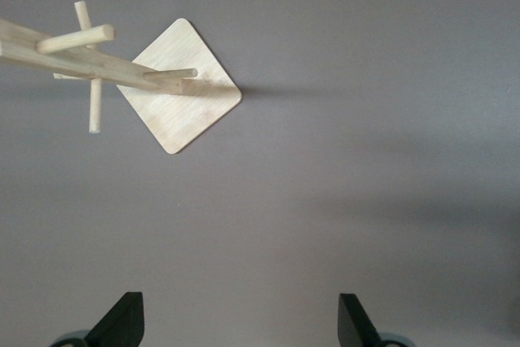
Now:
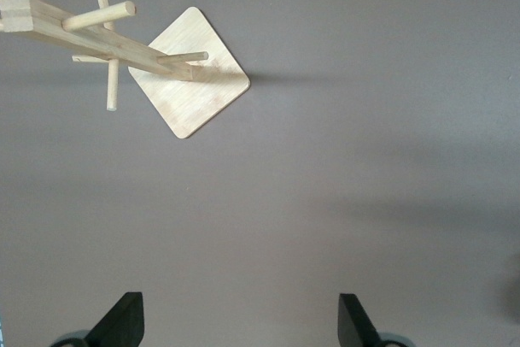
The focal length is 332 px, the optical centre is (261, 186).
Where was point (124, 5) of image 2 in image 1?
[101, 29]
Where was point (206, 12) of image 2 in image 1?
[195, 23]
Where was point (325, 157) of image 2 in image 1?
[320, 172]
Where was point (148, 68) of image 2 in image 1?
[134, 85]
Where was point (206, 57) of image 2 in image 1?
[195, 74]
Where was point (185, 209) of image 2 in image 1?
[176, 226]
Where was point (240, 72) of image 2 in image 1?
[231, 85]
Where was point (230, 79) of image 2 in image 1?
[222, 93]
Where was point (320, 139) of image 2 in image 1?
[315, 154]
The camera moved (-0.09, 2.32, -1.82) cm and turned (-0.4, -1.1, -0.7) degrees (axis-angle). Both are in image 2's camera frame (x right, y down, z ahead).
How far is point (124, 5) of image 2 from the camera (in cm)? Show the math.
In image 1: (101, 29)
Lens distortion: small
Without the rotation = (101, 29) rotated by (0.4, 1.1, 0.7) degrees = (110, 26)
Shift in y = 26 - 5 = 21 px
Pixels from centre = 26 - 186 = -160 px
Depth = (focal length * move down - pixels from centre * move ahead) / shift = (332 * 2.32 - (-160) * (-1.82)) / 21 = (770.24 - 291.2) / 21 = 479.04 / 21 = 22.8 cm
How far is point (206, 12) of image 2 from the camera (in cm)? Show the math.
In image 1: (195, 23)
Lens distortion: small
Without the rotation = (195, 23) rotated by (0.4, 1.1, 0.7) degrees = (203, 20)
Shift in y = 20 - 12 = 8 px, too small to triangulate
Depth ≈ 54.1 cm
